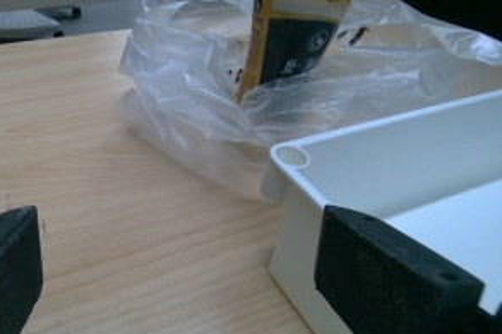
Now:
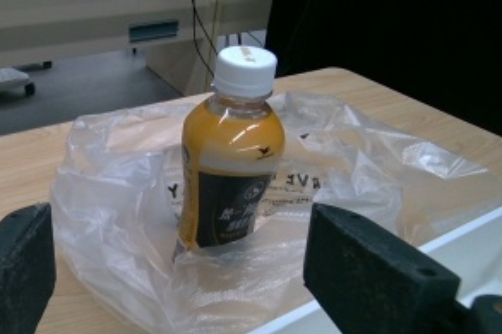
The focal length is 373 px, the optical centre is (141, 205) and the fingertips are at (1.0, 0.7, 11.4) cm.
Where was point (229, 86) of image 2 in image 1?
out of view
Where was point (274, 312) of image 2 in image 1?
[338, 123]
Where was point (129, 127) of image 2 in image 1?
[189, 17]
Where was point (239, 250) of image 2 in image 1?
[304, 82]
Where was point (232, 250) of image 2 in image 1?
[297, 82]
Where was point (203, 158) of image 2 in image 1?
[275, 3]
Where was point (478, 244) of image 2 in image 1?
out of view
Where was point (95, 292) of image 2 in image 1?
[172, 115]
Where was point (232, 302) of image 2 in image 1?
[299, 116]
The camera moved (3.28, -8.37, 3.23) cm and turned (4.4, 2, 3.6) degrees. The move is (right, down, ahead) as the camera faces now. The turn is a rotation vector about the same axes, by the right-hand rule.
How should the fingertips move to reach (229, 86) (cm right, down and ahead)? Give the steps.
In image 1: out of view, so can't triangulate
Depth by eye ≈ 18.4 cm
Right of the camera = (x - centre x) × depth / focal length = (229 - 141) × 18.4 / 373 = 4.3 cm
Down from the camera = (y - centre y) × depth / focal length = (86 - 205) × 18.4 / 373 = -5.9 cm
From the fingertips = (right, down, depth) - fingertips = (4.3, -5.9, 18.4) - (1.0, 0.7, 11.4) = (3.3, -6.6, 7.0) cm
Would the fingertips close on that exact spot? no
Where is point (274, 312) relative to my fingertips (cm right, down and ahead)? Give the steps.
In image 1: (338, 123)
Lens distortion: small
With the camera's turn undone = (338, 123) rotated by (-4.4, -2, -3.6) degrees = (314, 142)
Disparity in y = 142 - 312 = -170 px
Pixels from centre = 142 - 205 = -63 px
Depth = (focal length × move down - pixels from centre × move ahead) / disparity = (373 × (-8.37) - (-63) × 3.23) / (-170) = (-3122.01 - (-203.49)) / (-170) = -2918.52 / (-170) = 17.2 cm
Right of the camera = (x - centre x) × depth / focal length = (274 - 141) × 17.2 / 373 = 6.1 cm
Down from the camera = (y - centre y) × depth / focal length = (312 - 205) × 17.2 / 373 = 4.9 cm
From the fingertips = (right, down, depth) - fingertips = (6.1, 4.9, 17.2) - (1.0, 0.7, 11.4) = (5.1, 4.2, 5.8) cm
Would the fingertips close on that exact spot? no
